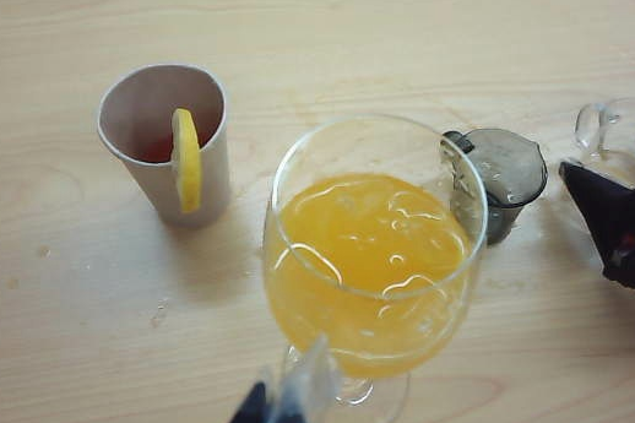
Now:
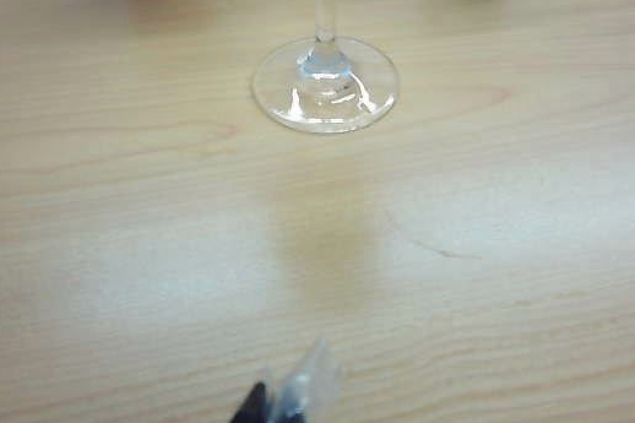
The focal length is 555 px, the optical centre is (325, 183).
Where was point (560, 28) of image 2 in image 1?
[550, 298]
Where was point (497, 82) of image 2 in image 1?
[493, 372]
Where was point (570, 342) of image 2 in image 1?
out of view
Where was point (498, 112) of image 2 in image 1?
[494, 411]
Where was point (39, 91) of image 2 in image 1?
[102, 384]
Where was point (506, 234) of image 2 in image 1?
out of view
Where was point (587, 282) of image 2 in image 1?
out of view
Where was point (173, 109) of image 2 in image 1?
[220, 407]
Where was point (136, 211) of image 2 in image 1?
out of view
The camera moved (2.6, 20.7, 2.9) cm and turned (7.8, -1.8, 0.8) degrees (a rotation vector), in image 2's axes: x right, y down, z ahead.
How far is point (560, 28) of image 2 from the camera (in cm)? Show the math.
Match in image 1: (550, 298)
Lens distortion: small
Corrected for the turn = (550, 298) rotated by (-7.8, 1.8, -0.8) degrees = (582, 378)
Shift in y = 378 − 28 = 350 px
Pixels from centre = 378 − 183 = 195 px
Depth = (focal length × move down − pixels from centre × move ahead) ÷ shift = (555 × 20.7 − 195 × 2.9) ÷ 350 = (11488.5 − 565.5) ÷ 350 = 10923 ÷ 350 = 31.2 cm
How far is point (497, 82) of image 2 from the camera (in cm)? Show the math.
Match in image 1: (493, 372)
Lens distortion: small
Corrected for the turn = (493, 372) rotated by (-7.8, 1.8, -0.8) degrees = (526, 461)
Shift in y = 461 − 82 = 379 px
Pixels from centre = 461 − 183 = 278 px
Depth = (focal length × move down − pixels from centre × move ahead) ÷ shift = (555 × 20.7 − 278 × 2.9) ÷ 379 = (11488.5 − 806.2) ÷ 379 = 10682.3 ÷ 379 = 28.2 cm
